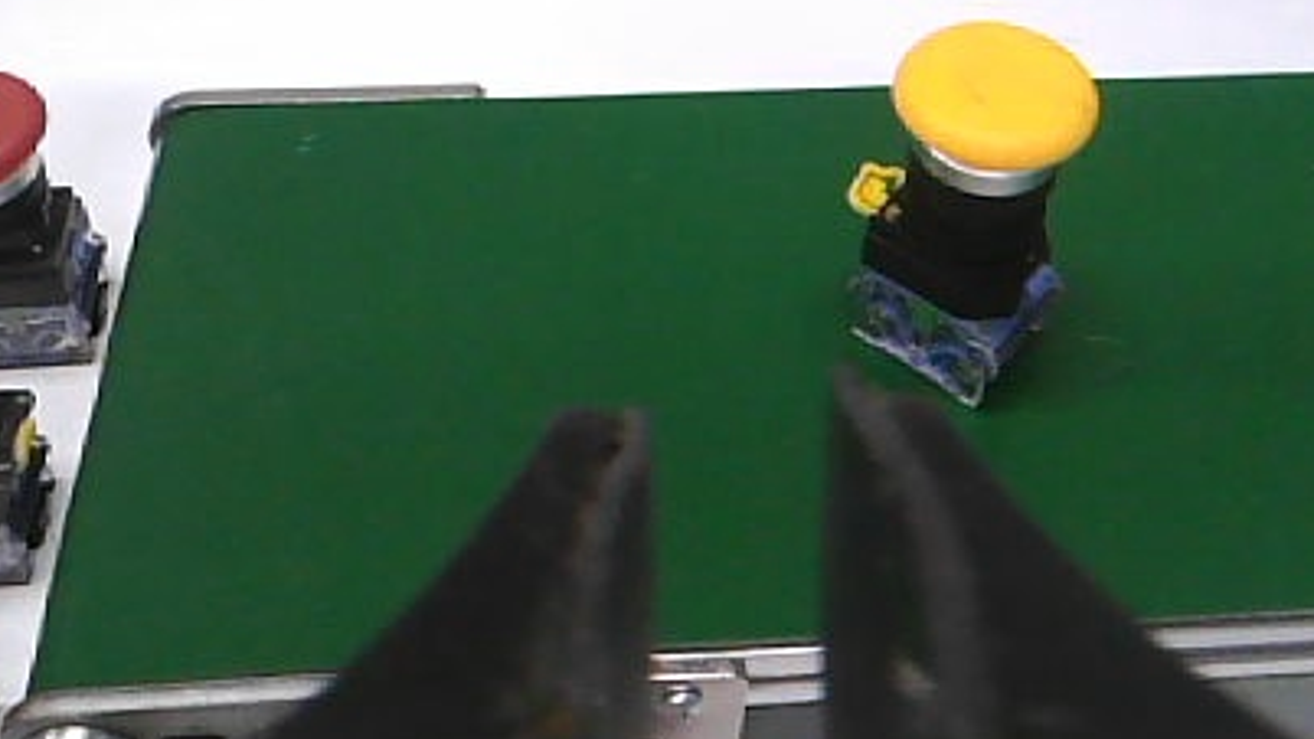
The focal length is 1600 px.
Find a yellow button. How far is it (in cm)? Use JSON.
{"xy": [995, 96], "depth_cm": 29.8}
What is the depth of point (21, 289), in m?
0.396
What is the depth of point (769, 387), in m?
0.337
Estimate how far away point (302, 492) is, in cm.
31.6
